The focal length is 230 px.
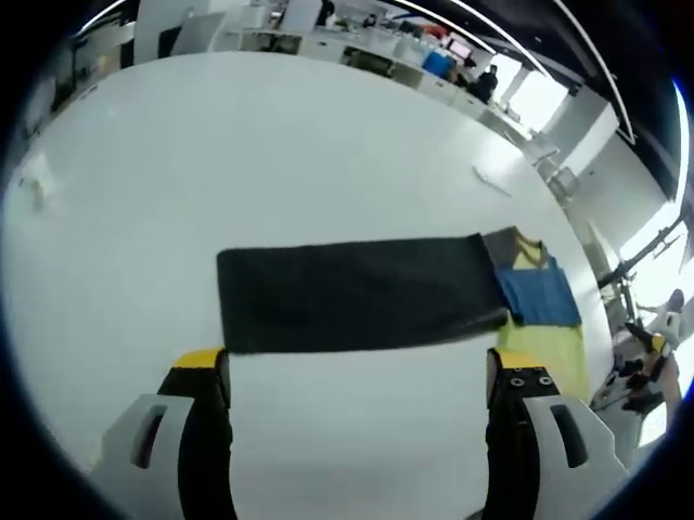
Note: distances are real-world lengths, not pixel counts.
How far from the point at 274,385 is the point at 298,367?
0.023 metres

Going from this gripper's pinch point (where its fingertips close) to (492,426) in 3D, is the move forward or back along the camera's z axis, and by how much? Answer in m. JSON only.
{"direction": "back", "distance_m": 0.065}

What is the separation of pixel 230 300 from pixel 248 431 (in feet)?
0.340

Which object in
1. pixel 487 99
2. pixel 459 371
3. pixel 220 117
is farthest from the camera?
pixel 487 99

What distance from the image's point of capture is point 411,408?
0.159 m

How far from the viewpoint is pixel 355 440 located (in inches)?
5.22

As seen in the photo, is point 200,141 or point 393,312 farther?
point 200,141

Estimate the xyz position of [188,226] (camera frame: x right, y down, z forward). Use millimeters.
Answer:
(-162, -25, 177)

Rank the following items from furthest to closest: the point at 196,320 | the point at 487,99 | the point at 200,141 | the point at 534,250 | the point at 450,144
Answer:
the point at 487,99, the point at 450,144, the point at 534,250, the point at 200,141, the point at 196,320

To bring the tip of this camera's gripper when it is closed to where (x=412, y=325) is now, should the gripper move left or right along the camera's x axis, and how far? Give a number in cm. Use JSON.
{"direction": "right", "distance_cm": 5.4}

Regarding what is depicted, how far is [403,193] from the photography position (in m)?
0.305

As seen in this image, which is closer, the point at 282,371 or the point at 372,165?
the point at 282,371

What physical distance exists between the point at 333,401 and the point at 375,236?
16.7cm

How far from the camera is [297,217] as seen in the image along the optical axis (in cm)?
22.6

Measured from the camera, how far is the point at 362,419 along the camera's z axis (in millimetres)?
144

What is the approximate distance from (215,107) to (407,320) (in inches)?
17.73

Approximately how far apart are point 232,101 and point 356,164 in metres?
0.285

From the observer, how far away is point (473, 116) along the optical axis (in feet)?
6.376

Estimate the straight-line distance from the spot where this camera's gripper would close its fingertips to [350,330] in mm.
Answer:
58

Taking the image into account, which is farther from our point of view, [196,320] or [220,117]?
[220,117]

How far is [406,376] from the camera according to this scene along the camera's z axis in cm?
17.4

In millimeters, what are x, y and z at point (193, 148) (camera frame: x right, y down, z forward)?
(-220, -141, 228)

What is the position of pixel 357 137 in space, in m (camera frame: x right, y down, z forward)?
(0.001, -0.196, 0.353)

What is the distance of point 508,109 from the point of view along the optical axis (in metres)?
2.973

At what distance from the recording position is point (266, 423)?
12.1cm

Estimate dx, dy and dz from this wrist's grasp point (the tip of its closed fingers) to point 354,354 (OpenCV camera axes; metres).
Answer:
(0.000, 0.031, 0.048)

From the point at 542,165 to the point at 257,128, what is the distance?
3.836 m
